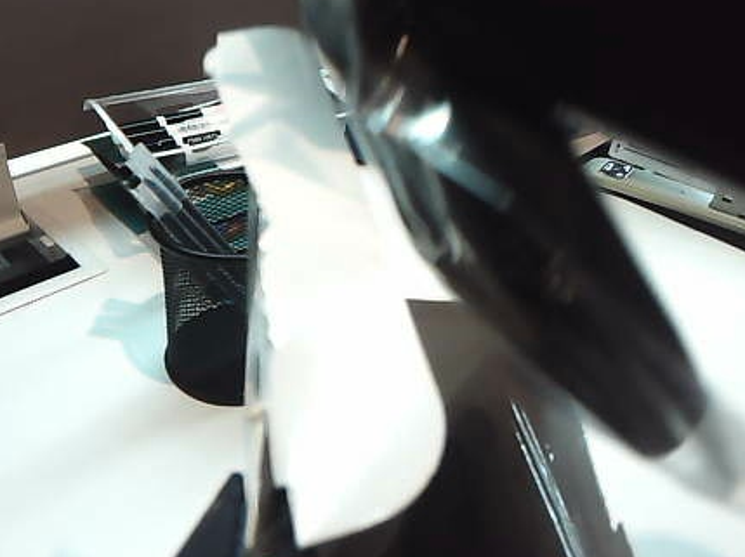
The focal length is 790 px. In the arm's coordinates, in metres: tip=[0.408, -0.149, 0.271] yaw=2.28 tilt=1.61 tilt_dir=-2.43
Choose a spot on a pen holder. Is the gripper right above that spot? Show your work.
Pen holder: pixel (204, 283)
Where the gripper would land: (255, 505)
Error right in the image ≈ -0.071 m
Error up in the image ≈ 0.295 m
Image right, in the arm's axes = (cos(yaw), sin(yaw)) = (cos(2.28), sin(2.28)) = (-0.651, 0.759)
Image up, in the arm's axes = (-sin(yaw), cos(yaw)) = (-0.759, -0.651)
Move = error right · image right + error up · image up = -0.071 · (-0.651, 0.759) + 0.295 · (-0.759, -0.651) = (-0.178, -0.246) m
New position = tip + move = (0.408, -0.149) + (-0.178, -0.246) = (0.230, -0.395) m
Distance to move = √((-0.178)² + (-0.246)²) = 0.304 m
Lined up (within 0.02 m)? 0.304 ≥ 0.02, so no
